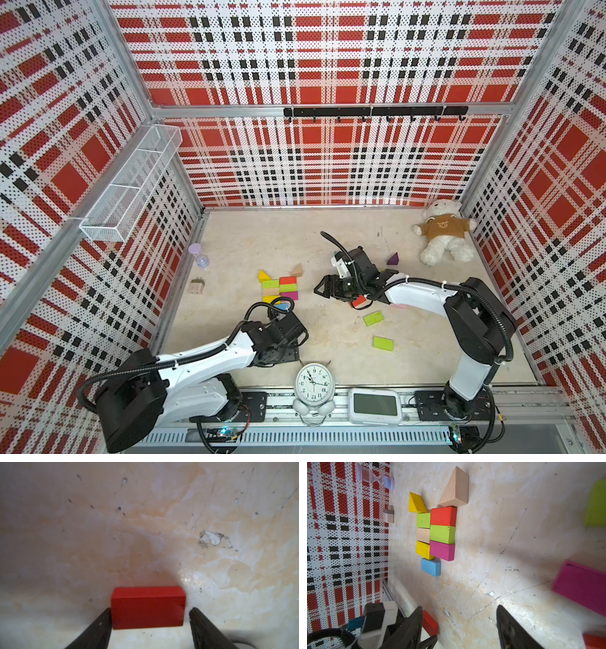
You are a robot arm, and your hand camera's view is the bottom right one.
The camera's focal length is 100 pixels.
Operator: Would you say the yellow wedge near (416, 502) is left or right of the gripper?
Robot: Left.
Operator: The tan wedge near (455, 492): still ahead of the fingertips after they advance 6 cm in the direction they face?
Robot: Yes.
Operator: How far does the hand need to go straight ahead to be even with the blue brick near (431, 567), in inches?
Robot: 5.1 in.
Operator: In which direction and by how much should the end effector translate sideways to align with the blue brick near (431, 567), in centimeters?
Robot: Left: 5.7 cm.
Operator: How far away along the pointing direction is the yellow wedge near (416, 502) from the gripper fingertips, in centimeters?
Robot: 20.0 cm.
